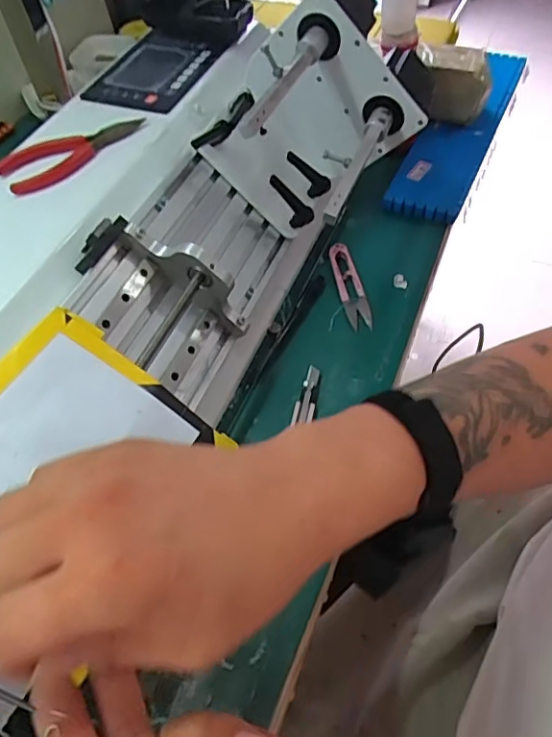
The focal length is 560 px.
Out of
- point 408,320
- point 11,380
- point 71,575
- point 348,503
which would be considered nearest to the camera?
point 71,575

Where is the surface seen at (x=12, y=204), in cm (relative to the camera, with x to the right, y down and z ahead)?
(-20.1, -12.6, 43.3)

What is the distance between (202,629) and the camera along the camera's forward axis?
0.229 metres

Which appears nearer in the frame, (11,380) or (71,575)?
(71,575)

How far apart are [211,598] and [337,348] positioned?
0.958 ft

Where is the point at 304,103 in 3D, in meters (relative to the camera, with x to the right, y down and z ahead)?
(0.025, -0.231, 0.482)

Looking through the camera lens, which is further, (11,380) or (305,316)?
(305,316)

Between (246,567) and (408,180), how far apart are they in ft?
1.572

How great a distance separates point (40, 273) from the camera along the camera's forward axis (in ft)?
1.274

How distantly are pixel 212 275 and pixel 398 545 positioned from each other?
8.48 inches

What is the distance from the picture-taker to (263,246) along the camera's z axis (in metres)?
0.498

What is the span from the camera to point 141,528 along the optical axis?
220mm

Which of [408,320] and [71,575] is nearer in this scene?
[71,575]

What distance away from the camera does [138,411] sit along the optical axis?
0.347 m

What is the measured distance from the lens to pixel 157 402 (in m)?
0.356

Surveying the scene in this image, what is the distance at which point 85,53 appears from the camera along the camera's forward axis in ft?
2.621

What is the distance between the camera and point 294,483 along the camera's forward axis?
0.255 m

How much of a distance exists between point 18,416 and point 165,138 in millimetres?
254

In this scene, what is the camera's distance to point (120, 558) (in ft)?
0.700

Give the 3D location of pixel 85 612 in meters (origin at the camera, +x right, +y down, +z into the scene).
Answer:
(-0.069, 0.089, 0.211)

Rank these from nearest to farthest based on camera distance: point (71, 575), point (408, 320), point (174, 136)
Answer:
point (71, 575) → point (174, 136) → point (408, 320)

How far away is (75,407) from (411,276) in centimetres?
33.5

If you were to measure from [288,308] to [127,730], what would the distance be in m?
0.340
